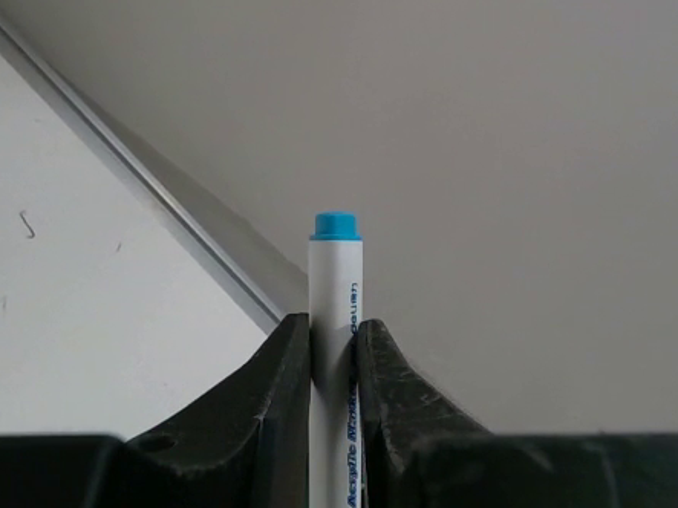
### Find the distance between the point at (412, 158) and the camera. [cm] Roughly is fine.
46

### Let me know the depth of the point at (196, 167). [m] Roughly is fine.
0.49

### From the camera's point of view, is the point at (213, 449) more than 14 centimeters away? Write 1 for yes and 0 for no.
0

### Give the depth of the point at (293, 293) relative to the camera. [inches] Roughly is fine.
20

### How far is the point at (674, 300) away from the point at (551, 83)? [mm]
196

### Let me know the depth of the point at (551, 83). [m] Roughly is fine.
0.43

